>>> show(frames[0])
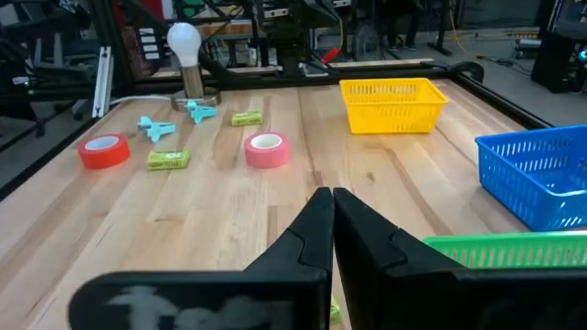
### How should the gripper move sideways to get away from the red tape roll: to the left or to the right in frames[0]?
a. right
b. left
a.

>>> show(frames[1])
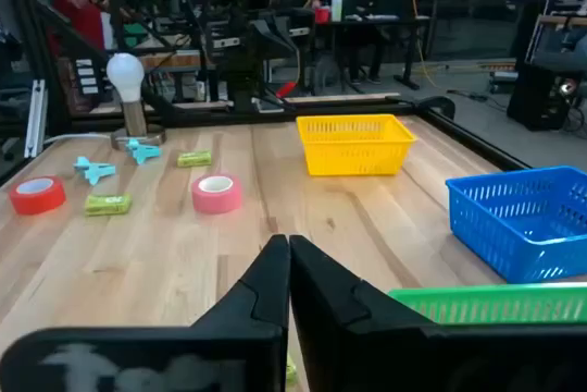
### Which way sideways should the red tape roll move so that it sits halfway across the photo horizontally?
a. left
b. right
b.

